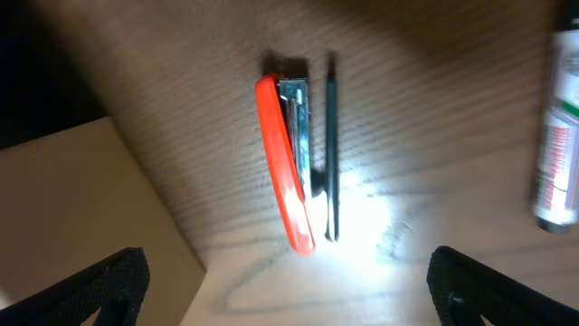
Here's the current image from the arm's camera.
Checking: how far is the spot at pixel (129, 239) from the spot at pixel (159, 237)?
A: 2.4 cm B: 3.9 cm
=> A: 2.4 cm
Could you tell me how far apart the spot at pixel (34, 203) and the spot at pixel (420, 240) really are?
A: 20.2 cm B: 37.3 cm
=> A: 20.2 cm
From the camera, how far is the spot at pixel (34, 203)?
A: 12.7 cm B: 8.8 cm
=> A: 12.7 cm
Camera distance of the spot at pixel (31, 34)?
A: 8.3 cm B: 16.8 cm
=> B: 16.8 cm
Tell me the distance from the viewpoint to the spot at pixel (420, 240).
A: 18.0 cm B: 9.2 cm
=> A: 18.0 cm
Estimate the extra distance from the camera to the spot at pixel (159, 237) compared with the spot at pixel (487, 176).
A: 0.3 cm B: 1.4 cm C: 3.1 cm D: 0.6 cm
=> C: 3.1 cm
